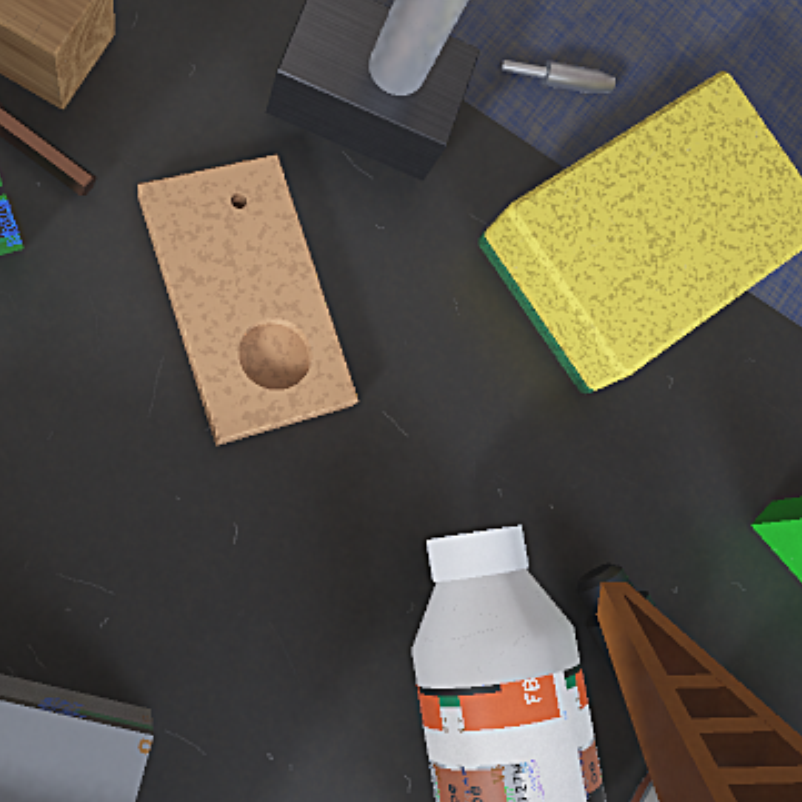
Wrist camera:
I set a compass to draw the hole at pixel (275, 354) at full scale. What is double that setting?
1.0 in
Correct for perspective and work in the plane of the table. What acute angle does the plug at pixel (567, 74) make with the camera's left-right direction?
3°
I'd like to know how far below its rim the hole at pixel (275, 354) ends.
0.2 in
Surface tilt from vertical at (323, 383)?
90°
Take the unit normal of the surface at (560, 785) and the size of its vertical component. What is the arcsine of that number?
81°
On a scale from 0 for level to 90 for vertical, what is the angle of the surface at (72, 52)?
89°
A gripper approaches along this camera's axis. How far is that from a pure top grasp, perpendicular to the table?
20°
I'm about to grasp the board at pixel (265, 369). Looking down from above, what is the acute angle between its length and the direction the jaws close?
73°
